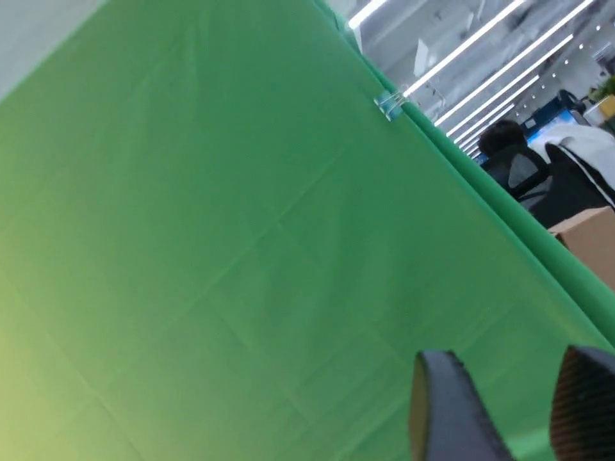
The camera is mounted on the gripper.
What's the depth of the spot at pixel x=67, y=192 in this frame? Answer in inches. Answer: 28.4 inches
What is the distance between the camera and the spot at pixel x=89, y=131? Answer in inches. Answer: 28.3 inches
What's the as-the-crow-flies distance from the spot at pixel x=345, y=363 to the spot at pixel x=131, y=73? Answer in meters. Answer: 0.432 meters
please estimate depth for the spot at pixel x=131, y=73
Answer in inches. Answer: 28.0 inches
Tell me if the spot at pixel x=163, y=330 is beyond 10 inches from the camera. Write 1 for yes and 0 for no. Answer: 1
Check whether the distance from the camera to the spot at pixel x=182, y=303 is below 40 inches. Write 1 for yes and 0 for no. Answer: 1
